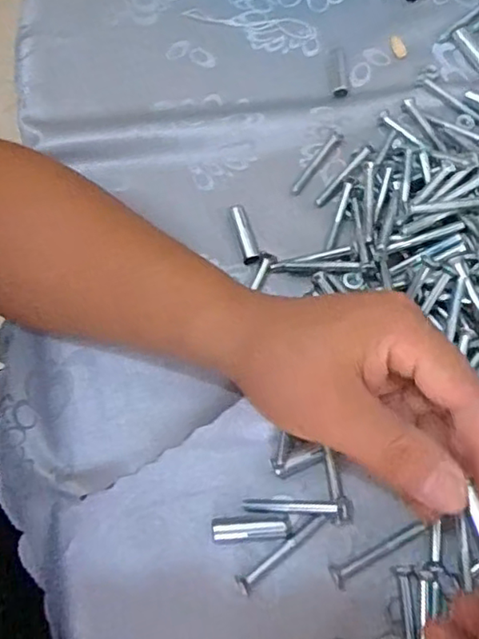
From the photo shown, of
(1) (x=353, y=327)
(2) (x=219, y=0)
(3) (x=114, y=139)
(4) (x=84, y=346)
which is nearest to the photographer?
(1) (x=353, y=327)

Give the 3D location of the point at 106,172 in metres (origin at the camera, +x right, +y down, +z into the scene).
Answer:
(-0.092, -0.102, 0.411)

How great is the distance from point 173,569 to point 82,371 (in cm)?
12.0

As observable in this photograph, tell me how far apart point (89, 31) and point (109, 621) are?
0.406 m

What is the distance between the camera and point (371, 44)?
17.36 inches

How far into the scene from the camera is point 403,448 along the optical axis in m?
0.250

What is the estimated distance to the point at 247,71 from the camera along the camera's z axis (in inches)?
17.31

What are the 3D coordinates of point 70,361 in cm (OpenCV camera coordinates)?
(-10.2, 2.4, 37.6)

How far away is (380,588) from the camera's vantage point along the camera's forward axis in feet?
1.086

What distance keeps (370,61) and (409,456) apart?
31.3 centimetres

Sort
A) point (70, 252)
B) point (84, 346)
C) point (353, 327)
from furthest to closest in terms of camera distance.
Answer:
point (84, 346) → point (70, 252) → point (353, 327)

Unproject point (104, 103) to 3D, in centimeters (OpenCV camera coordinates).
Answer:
(-10.1, -16.1, 43.6)

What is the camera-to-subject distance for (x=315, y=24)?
17.82 inches

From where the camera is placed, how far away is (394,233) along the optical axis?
14.65 inches

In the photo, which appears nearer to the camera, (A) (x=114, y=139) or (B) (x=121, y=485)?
(B) (x=121, y=485)

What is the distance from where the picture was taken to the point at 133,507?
34.6 cm

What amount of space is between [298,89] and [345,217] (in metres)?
0.110

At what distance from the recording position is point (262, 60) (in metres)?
0.442

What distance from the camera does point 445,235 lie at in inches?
14.22

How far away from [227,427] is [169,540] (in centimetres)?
6.5

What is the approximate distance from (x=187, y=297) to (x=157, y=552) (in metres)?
0.141

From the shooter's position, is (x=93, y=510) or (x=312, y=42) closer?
(x=93, y=510)

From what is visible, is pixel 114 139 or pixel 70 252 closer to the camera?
pixel 70 252
